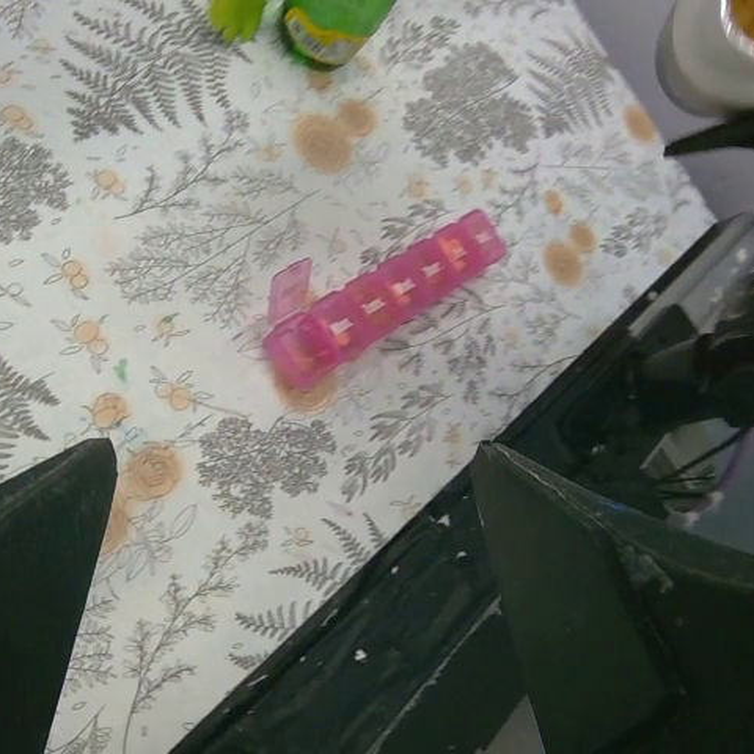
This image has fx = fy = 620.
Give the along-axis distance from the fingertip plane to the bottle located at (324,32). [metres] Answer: 0.352
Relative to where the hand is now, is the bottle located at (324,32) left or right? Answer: right
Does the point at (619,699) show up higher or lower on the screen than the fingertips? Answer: lower
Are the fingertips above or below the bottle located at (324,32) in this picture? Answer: below
